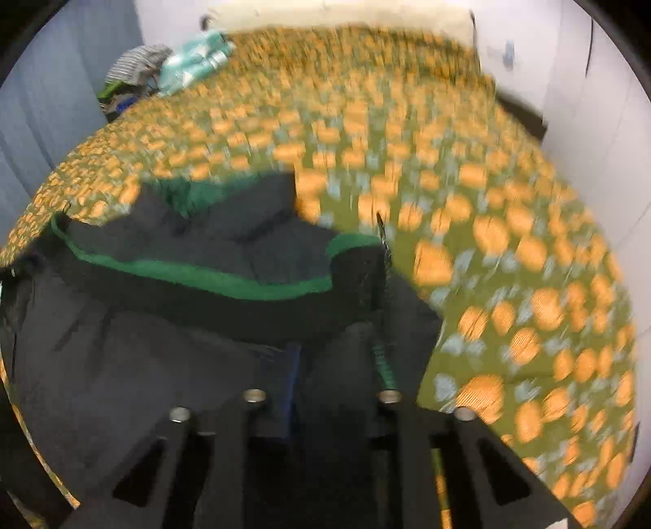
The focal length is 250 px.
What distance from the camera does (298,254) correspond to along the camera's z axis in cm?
22.5

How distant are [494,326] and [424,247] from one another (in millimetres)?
107

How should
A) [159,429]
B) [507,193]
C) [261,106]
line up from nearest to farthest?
[159,429], [507,193], [261,106]

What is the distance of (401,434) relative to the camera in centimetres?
6.1

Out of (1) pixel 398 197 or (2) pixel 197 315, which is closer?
(2) pixel 197 315

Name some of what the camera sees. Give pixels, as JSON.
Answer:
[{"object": "teal cloth", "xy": [162, 73]}]

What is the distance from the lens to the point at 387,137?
1.181ft

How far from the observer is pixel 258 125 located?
1.342ft

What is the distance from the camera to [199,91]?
673mm

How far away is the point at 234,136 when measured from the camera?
1.280 ft

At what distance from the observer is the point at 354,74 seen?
2.148ft

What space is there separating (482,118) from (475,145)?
0.228 metres

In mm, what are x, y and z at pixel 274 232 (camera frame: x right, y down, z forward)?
(-48, -49, 243)

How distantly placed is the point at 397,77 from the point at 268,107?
1.692ft

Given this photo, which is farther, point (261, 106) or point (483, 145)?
point (261, 106)

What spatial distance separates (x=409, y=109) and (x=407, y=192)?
340 millimetres

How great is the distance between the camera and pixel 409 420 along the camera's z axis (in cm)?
6.8

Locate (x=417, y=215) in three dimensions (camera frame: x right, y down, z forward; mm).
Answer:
(106, -76, 264)
